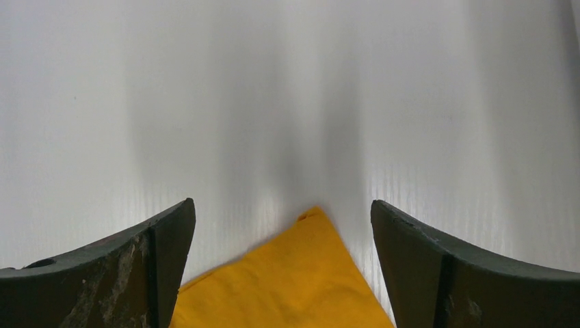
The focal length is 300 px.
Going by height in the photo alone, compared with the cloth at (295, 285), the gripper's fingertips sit higher.
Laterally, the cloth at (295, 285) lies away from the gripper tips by 0.3 inches to the right.
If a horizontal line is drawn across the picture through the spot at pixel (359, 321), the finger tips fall above it.
